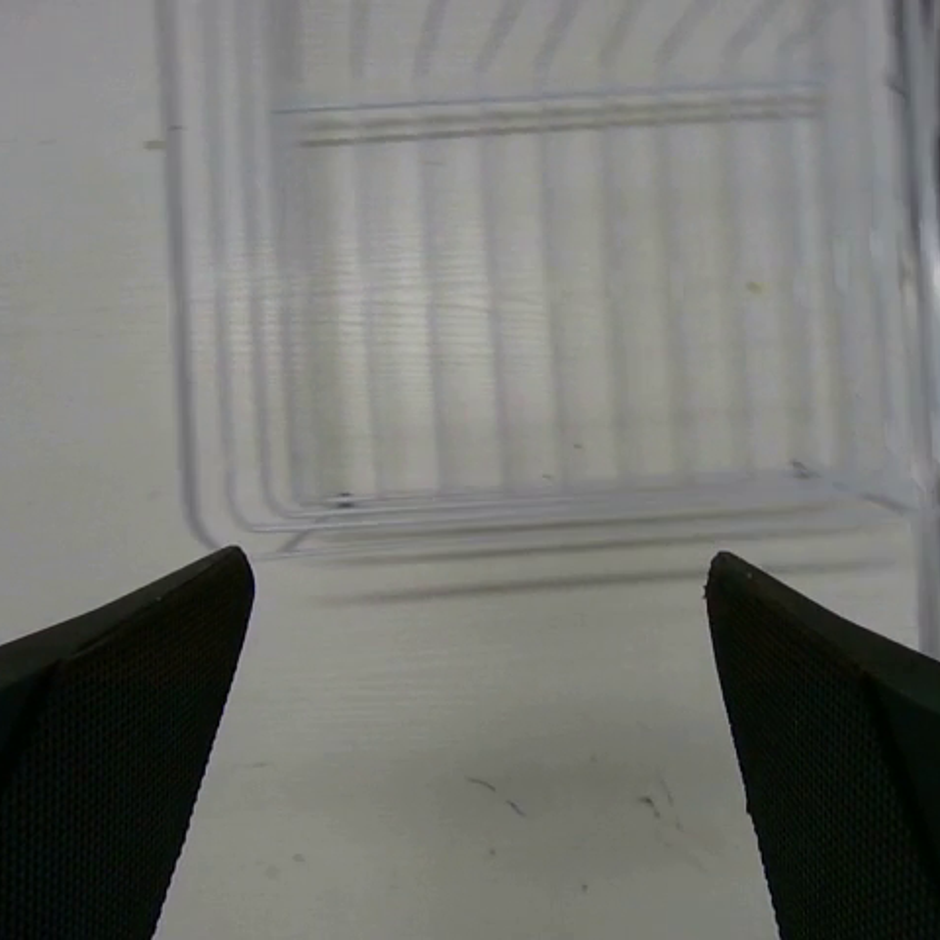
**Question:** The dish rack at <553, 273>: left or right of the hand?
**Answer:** right

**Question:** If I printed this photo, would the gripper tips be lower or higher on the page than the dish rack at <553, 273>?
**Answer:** lower

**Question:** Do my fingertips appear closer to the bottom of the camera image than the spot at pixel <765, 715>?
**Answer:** no

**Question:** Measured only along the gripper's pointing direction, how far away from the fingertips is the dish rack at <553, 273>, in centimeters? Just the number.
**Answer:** 25.3

